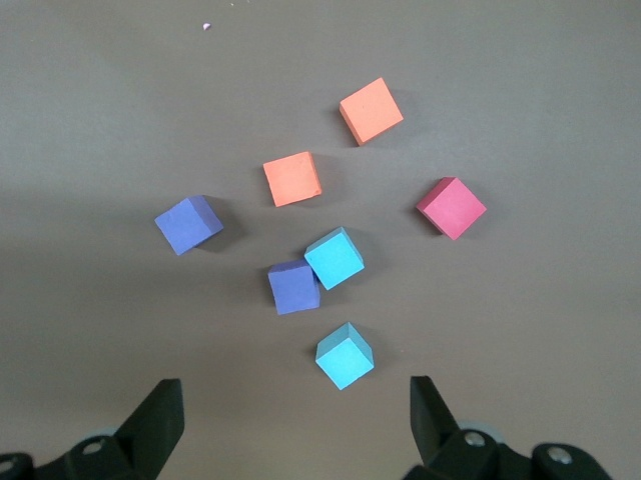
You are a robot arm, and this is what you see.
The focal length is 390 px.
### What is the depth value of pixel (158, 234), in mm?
588 millimeters

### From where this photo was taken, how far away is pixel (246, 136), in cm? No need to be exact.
56 centimeters

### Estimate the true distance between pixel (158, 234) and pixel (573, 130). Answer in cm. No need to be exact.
62 centimeters

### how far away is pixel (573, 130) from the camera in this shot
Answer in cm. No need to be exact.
53 centimeters

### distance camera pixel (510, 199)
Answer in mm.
555 millimeters

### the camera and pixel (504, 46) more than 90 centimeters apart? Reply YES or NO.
NO

